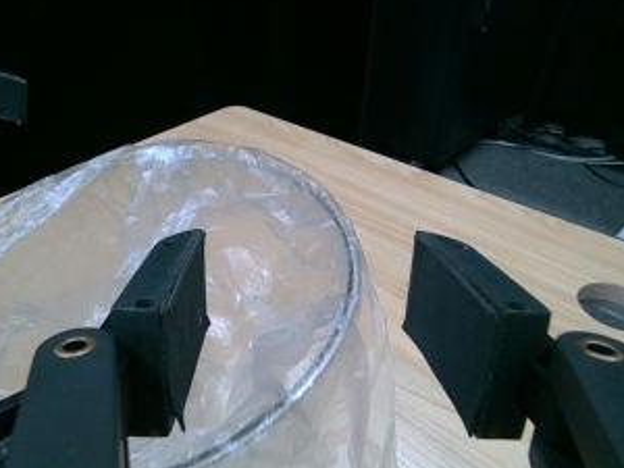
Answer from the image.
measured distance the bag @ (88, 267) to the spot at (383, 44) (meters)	1.35
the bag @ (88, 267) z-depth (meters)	0.21
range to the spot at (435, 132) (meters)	1.55
